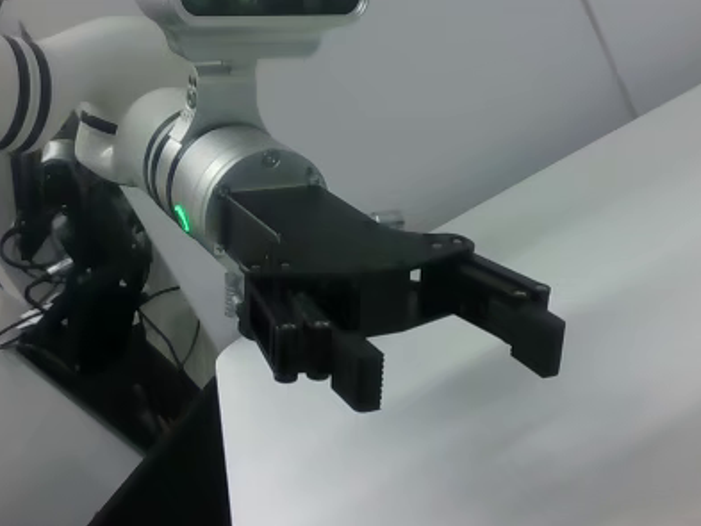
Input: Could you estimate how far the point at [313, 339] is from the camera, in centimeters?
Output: 37.6 cm
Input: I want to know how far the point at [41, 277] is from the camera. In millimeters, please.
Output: 1860 mm
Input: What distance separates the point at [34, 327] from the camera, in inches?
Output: 71.0 in
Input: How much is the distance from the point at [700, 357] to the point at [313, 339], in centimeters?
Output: 20.9 cm
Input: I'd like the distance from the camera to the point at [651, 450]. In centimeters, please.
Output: 44.6 cm
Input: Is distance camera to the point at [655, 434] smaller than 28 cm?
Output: no
